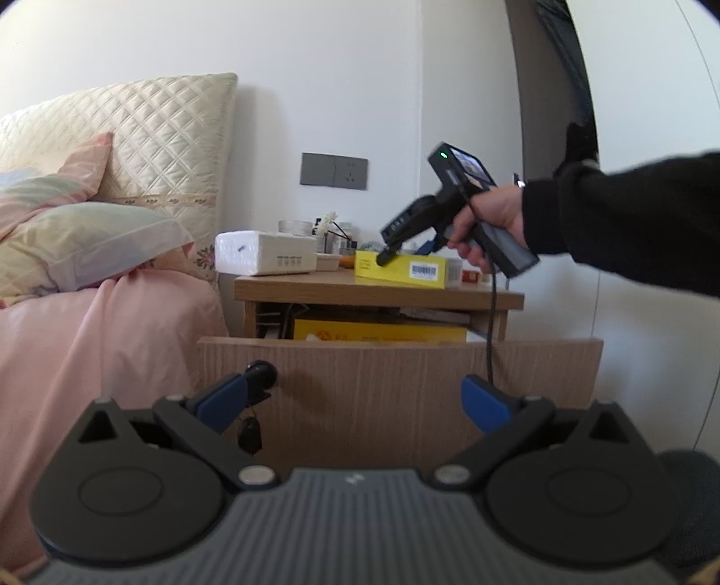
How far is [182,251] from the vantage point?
21.45 inches

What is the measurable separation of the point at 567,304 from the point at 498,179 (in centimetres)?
41.7

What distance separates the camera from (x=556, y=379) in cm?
28.1

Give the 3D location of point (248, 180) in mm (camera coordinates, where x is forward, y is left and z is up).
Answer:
(765, 271, 296)

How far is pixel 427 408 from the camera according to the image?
25.7cm

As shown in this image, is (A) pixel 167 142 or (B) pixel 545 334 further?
(B) pixel 545 334

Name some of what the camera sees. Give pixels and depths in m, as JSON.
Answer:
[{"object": "drawer", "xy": [396, 382], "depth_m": 0.249}, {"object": "bed", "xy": [89, 315], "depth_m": 0.219}]

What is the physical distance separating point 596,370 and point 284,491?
370 mm

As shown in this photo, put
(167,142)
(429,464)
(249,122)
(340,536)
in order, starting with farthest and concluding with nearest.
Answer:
(249,122), (167,142), (429,464), (340,536)

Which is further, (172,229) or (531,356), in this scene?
(172,229)

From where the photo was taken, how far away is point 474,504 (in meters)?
0.050

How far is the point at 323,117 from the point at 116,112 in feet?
1.772

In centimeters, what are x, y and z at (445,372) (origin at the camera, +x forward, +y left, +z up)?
(25.5, -7.1, -5.9)

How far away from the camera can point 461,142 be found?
839 mm

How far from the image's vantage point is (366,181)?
82.9 centimetres

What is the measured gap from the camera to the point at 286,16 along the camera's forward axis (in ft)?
2.267

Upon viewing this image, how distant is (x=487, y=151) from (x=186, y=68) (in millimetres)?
898

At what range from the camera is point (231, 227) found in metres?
0.773
